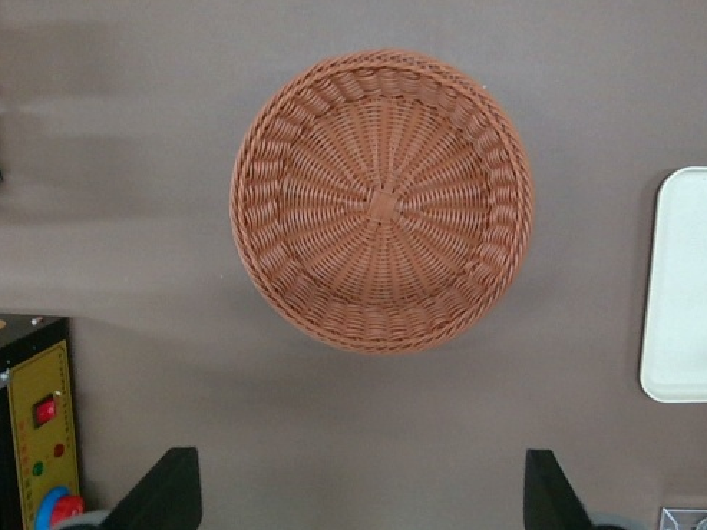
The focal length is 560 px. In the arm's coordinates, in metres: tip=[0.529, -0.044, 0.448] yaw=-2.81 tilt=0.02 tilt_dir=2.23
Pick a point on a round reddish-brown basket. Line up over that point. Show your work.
Round reddish-brown basket: at (379, 202)
Spot straight below the gripper: (392, 255)
Offset right in the picture ≈ -0.012 m
Offset up in the picture ≈ 0.056 m
Picture right, in the arm's axes = (cos(yaw), sin(yaw)) = (cos(-2.81), sin(-2.81)) = (-0.946, -0.326)
Picture up, in the arm's axes = (-sin(yaw), cos(yaw)) = (0.326, -0.946)
Move = offset right * picture right + offset up * picture up = -0.012 * (-0.946, -0.326) + 0.056 * (0.326, -0.946) = (0.030, -0.049) m
Goal = tip + move = (0.529, -0.044) + (0.030, -0.049) = (0.559, -0.093) m
Distance to move = sqrt(0.030^2 + (-0.049)^2) = 0.057 m
Lined up to begin with (within 0.02 m)? 0.057 >= 0.02, so no
